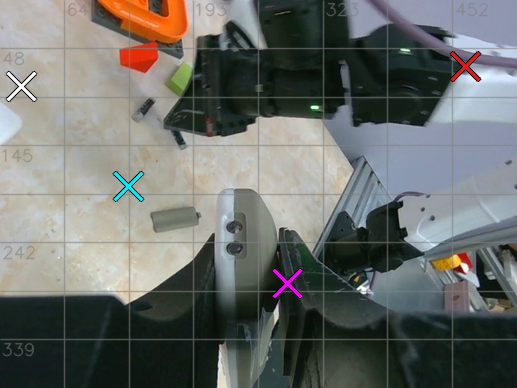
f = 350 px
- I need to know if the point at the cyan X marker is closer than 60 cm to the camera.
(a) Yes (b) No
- a
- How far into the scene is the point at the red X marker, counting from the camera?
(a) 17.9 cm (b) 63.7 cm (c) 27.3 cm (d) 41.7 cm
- c
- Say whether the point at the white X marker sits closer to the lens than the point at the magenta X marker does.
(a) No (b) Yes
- a
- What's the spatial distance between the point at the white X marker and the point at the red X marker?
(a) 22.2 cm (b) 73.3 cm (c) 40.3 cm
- c
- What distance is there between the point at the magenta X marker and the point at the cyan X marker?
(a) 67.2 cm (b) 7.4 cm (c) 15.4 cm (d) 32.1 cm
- d
